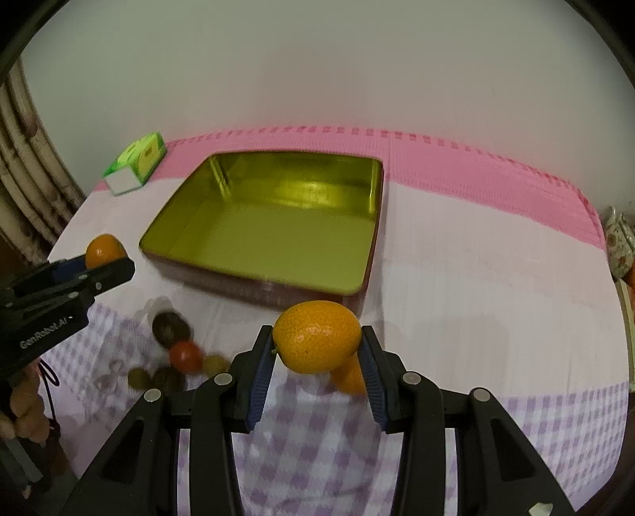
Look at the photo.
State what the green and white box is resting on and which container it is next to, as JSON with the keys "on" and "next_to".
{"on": "tablecloth", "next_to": "rectangular tray"}

Find the depth of the point at column 110, row 281.
I'd say 5.1 inches.

Is the separation between the red tomato at column 186, row 356 and the camera under 20 inches?
Yes.

nearer the camera? the orange at column 349, row 376 or the tin at column 270, row 237
Should be the orange.

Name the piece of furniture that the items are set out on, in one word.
Table

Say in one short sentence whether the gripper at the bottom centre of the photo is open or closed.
The gripper is partly open, with its fingers apart around a fruit.

Which of these is closer to the viewer: the spot at column 316, row 335 or the checked cloth at column 495, row 317?
Closer: the spot at column 316, row 335

